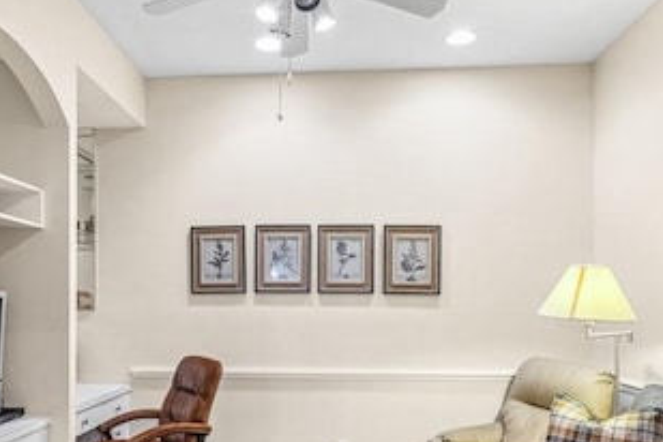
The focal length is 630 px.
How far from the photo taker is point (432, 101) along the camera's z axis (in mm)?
4346

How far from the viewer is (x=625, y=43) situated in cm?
388

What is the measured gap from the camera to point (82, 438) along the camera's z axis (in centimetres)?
337

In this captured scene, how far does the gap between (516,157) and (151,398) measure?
287cm

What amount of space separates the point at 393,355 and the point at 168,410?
1.49 meters

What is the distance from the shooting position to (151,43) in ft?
12.5

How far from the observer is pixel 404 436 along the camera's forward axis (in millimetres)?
4027

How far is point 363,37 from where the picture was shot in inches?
149

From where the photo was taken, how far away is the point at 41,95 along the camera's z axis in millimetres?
2937

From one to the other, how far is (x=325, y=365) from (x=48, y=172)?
6.82 ft

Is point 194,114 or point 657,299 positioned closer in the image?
point 657,299

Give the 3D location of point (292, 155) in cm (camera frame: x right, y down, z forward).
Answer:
(-27, -41, 430)

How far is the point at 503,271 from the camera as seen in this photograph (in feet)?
13.8

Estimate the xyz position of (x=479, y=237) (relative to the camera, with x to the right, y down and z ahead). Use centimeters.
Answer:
(95, 13, 423)

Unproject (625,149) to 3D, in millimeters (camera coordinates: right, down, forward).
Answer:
(1658, -379, 3836)

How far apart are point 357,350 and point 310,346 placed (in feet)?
1.03

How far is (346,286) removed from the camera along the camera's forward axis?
416 cm

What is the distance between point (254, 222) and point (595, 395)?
90.2 inches

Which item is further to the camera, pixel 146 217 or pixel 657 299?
pixel 146 217

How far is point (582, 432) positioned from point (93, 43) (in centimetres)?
302
